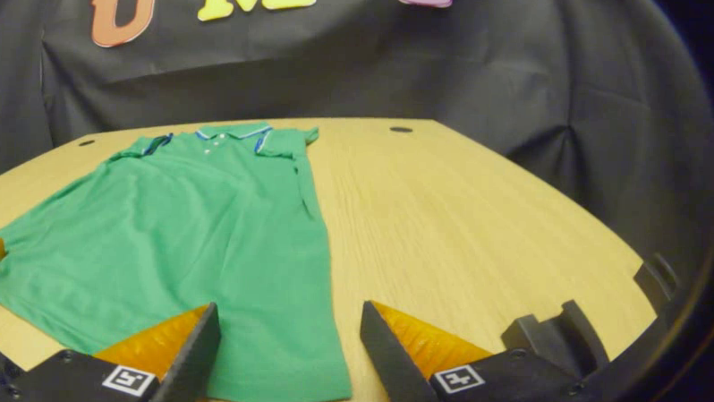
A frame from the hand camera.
If you stretched a string from the spot at pixel (258, 64) straight to the spot at pixel (95, 279), how long would it be?
(A) 14.9 centimeters
(B) 68.6 centimeters
(C) 31.9 centimeters
(D) 147.4 centimeters
-> B
Need depth of the spot at pixel (361, 209) from the camera.
(A) 90.4 centimeters
(B) 43.2 centimeters
(C) 29.9 centimeters
(D) 62.5 centimeters
-> C
Distance of the spot at pixel (98, 129) from the lens?
(A) 31.7 centimeters
(B) 63.7 centimeters
-> B
Report the point-to-point distance between the spot at pixel (361, 209) and the spot at pixel (475, 119).
(A) 34.6 centimeters
(B) 59.8 centimeters
-> B
ok so the spot at pixel (475, 119) and the spot at pixel (302, 6), which one is further away from the camera in this shot
(A) the spot at pixel (302, 6)
(B) the spot at pixel (475, 119)
-> B
For the log: distance between the spot at pixel (98, 129) and the spot at pixel (302, 6)?
(A) 54.5 centimeters
(B) 80.1 centimeters
-> B
How far back from the lens is the spot at pixel (95, 279)?
(A) 14.9 centimeters
(B) 10.2 centimeters
-> A
How much distance separates the camera from the spot at pixel (258, 64)?
(A) 63.3 centimeters
(B) 33.8 centimeters
-> A
